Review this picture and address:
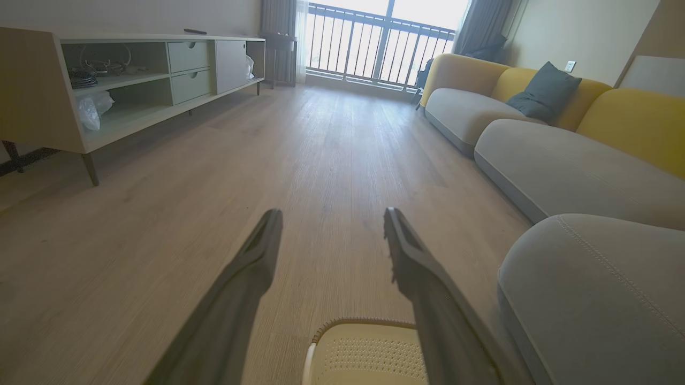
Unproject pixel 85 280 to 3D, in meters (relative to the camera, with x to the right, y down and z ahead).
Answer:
(-0.630, 0.235, 0.618)

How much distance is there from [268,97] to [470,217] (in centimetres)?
204.9

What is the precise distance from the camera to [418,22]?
3075 millimetres

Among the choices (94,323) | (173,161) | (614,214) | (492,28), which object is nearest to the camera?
(94,323)

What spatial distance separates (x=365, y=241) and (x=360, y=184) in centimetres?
39.9

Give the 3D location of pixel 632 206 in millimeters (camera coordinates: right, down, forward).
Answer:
(886, 63, 747)

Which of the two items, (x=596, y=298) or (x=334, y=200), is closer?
(x=596, y=298)

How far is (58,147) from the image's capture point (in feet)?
2.723

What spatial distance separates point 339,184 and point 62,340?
967mm

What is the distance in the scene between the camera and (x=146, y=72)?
3.693 ft

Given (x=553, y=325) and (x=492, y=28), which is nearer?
(x=553, y=325)

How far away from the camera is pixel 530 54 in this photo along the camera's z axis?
2384 millimetres

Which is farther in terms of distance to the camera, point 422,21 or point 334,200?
point 422,21

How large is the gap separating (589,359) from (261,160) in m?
1.284

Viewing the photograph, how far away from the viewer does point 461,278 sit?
0.813 m

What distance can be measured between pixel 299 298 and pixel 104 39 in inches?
42.23

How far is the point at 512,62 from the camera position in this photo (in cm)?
263.4

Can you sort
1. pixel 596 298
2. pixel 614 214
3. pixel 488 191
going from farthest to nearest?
pixel 488 191
pixel 614 214
pixel 596 298

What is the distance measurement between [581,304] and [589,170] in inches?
28.75

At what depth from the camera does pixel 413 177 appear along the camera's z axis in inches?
55.08

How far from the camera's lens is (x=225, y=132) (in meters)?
1.551

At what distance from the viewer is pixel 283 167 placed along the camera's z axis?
127.8 centimetres

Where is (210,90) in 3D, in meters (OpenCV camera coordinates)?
(-0.785, -0.572, 1.562)
